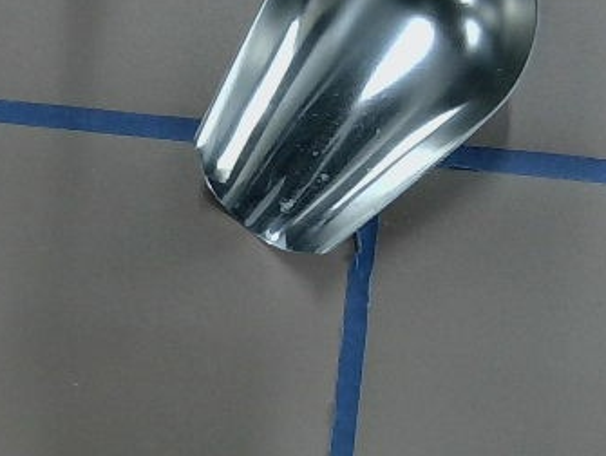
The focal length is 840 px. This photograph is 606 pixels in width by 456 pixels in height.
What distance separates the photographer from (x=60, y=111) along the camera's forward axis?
35.2 centimetres

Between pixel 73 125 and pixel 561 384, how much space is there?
0.747ft

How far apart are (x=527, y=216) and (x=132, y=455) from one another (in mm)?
189

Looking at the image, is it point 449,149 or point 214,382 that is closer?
point 449,149

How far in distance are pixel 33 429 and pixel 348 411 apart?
131 millimetres

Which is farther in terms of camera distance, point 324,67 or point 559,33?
point 559,33

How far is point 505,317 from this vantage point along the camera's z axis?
34.2 cm

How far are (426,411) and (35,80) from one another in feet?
0.70

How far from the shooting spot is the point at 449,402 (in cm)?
34.1

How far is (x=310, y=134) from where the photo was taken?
330 millimetres

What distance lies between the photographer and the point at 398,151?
0.32 m

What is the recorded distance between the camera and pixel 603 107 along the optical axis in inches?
13.58

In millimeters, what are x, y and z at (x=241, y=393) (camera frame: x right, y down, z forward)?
(-25, 68, 344)

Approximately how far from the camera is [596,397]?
340mm

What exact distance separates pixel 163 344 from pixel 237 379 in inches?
1.34

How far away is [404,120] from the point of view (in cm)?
32.5

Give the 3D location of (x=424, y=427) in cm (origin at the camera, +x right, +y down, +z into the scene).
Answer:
(4.9, 8.1, 34.1)

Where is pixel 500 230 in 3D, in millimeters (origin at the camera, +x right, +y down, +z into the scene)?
(80, 1, 344)

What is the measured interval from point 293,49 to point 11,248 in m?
0.14

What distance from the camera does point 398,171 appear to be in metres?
0.32
